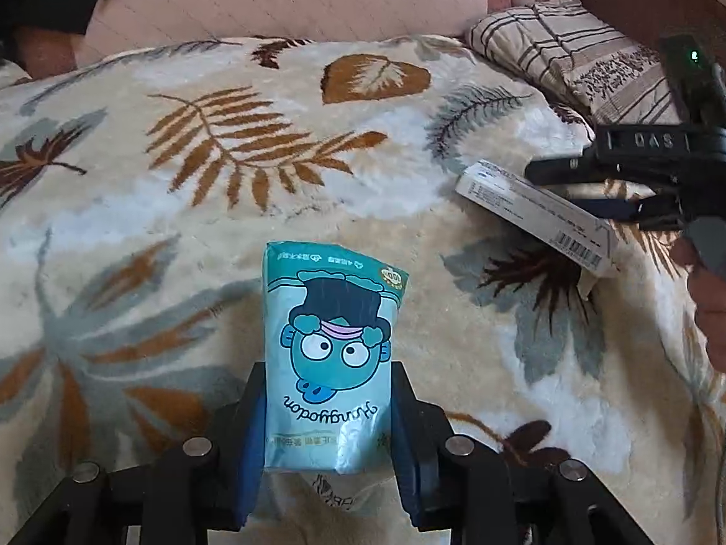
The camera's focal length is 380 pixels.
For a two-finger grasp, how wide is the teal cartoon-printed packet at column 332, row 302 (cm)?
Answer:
3.5
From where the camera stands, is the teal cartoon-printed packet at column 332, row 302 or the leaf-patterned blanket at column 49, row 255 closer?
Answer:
teal cartoon-printed packet
